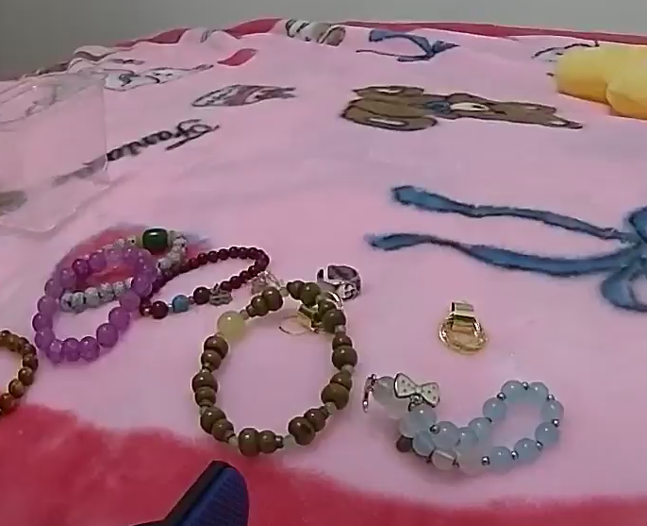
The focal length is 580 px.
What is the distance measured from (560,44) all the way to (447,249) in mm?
829

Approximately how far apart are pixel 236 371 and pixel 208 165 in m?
0.241

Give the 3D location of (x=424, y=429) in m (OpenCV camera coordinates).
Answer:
(0.031, 0.052, 0.176)

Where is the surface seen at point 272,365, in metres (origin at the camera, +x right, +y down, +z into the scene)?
(-0.020, 0.037, 0.212)

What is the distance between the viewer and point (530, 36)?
1001 millimetres

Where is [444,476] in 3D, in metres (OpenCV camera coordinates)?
(0.036, 0.066, 0.169)

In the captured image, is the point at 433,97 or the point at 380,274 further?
the point at 433,97

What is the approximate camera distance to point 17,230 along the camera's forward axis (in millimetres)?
353

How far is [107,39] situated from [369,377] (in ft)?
6.240

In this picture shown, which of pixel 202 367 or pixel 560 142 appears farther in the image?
pixel 560 142

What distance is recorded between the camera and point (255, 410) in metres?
0.196

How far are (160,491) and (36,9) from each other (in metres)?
2.184

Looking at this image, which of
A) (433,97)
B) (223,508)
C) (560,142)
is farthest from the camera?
(433,97)

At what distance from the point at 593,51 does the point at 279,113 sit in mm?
403

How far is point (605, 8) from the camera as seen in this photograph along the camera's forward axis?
1.169 m

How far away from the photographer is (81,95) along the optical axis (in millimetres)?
346

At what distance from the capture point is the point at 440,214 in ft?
1.049

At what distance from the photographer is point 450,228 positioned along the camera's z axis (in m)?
0.303

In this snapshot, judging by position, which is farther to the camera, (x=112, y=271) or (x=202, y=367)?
(x=112, y=271)

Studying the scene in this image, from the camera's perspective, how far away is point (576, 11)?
3.937 ft

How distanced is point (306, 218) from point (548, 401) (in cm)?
18.4

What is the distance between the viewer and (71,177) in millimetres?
361

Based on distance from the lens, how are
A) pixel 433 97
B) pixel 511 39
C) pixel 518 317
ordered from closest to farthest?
pixel 518 317 → pixel 433 97 → pixel 511 39
